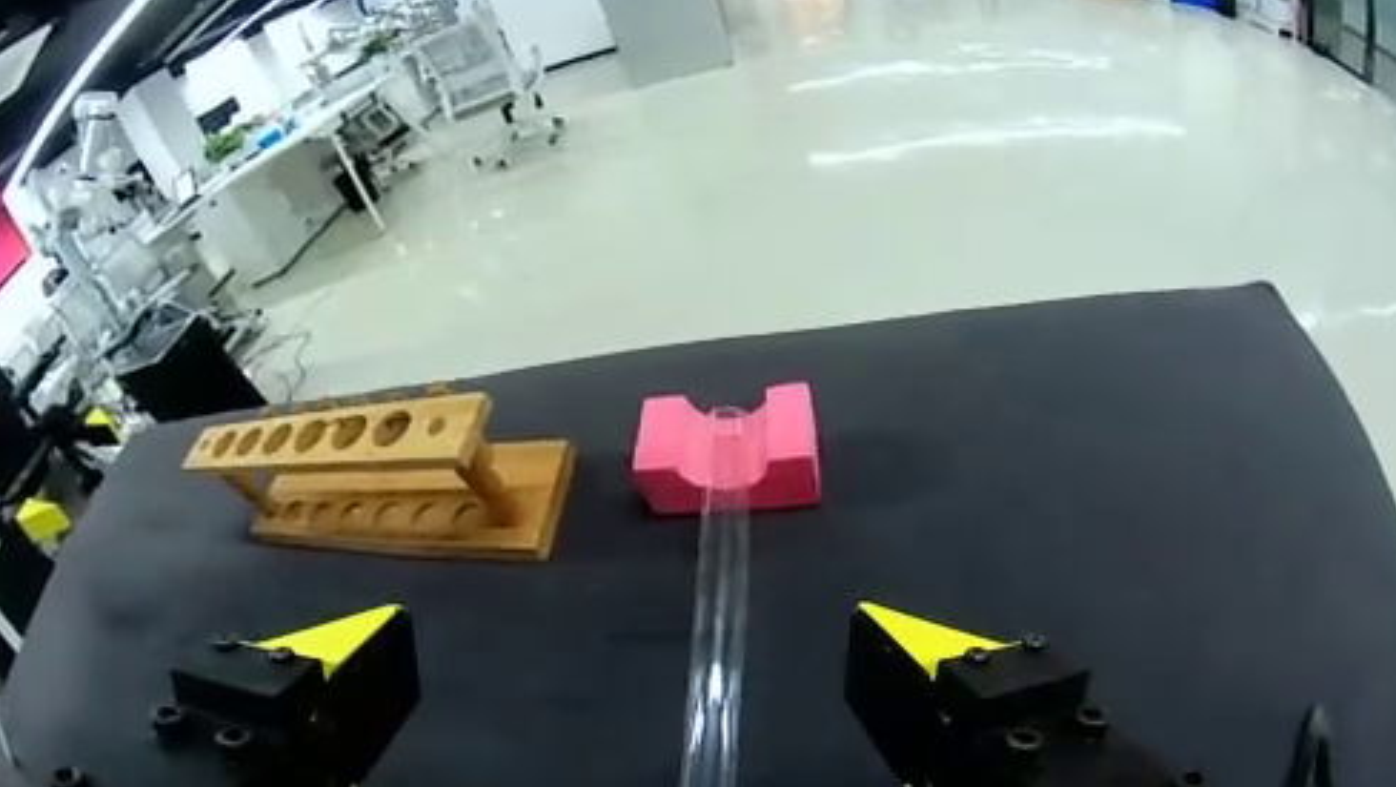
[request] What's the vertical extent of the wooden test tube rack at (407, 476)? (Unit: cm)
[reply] 8.5 cm
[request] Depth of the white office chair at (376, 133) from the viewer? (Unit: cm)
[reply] 358.3 cm
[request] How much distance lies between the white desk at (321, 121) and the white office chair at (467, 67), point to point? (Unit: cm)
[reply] 91.0 cm
